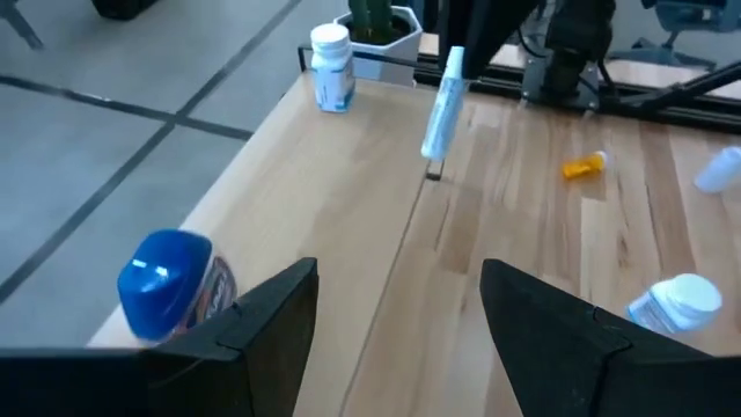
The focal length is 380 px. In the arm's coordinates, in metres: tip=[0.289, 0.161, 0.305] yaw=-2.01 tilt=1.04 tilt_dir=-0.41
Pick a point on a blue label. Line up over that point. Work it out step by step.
Blue label: pixel (332, 67)
Going straight down, the gripper lands: below the picture
Error right in the picture ~ -0.058 m
Error up in the picture ~ 0.309 m
Picture right, in the arm's axes = (cos(yaw), sin(yaw)) = (cos(-2.01), sin(-2.01)) = (-0.425, -0.905)
Picture up, in the arm's axes = (-sin(yaw), cos(yaw)) = (0.905, -0.425)
Move = error right * picture right + error up * picture up = -0.058 * (-0.425, -0.905) + 0.309 * (0.905, -0.425) = (0.304, -0.079) m
Goal = tip + move = (0.289, 0.161) + (0.304, -0.079) = (0.593, 0.082) m
Length of the move = sqrt(0.304**2 + (-0.079)**2) = 0.314 m
Lined up already (within 0.02 m)? 0.314 >= 0.02, so no
